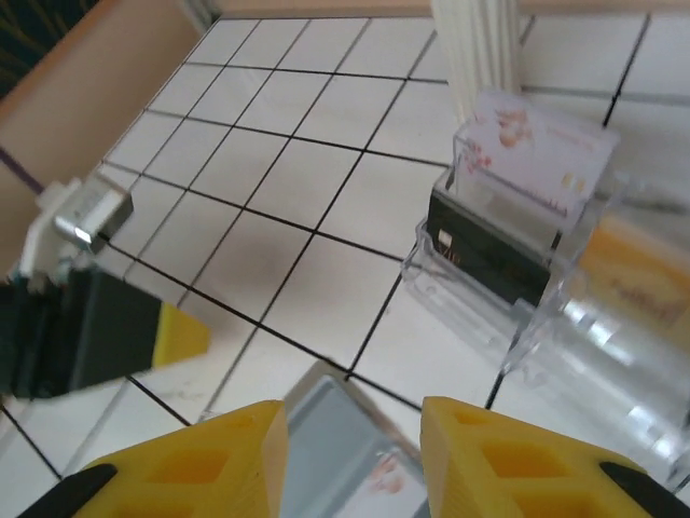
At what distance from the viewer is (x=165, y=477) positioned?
0.220ft

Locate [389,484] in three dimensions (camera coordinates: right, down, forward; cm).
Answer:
(2.9, 13.9, 26.8)

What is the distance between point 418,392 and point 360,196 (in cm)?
18.9

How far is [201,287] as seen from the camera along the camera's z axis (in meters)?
0.42

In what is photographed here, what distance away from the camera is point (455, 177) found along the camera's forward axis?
0.29 meters

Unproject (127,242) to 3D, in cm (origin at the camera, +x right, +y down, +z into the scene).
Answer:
(-25.7, -2.5, 50.2)

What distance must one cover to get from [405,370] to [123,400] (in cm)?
26.7

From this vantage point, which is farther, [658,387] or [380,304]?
[380,304]

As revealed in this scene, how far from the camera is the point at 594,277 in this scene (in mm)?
224

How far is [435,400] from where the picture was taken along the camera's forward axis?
0.09 meters

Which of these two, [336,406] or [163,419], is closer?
[336,406]

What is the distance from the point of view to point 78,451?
383mm

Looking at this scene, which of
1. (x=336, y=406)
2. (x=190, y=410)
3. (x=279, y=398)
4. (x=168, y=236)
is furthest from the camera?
(x=168, y=236)

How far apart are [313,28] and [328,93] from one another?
0.476ft

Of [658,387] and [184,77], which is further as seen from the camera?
[184,77]

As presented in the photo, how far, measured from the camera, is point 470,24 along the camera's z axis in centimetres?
29.1

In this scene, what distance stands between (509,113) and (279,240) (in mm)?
240

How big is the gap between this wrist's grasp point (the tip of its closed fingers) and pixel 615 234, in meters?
0.18

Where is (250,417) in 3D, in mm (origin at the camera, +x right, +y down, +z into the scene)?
(-18, 29, 80)

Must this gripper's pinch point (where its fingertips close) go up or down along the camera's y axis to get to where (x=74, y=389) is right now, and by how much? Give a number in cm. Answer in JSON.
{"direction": "down", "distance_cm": 2.3}

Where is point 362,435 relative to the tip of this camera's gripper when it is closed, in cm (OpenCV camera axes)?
(1.0, 8.2, 19.5)

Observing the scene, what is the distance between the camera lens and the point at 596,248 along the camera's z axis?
0.21m

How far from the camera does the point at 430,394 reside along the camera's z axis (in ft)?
0.97

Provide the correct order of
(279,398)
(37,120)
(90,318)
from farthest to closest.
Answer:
(37,120) → (279,398) → (90,318)

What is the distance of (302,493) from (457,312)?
0.17 metres

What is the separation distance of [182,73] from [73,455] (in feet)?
1.76

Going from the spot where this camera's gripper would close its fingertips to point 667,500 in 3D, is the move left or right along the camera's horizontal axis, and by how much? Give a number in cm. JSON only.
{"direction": "right", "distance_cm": 3.9}
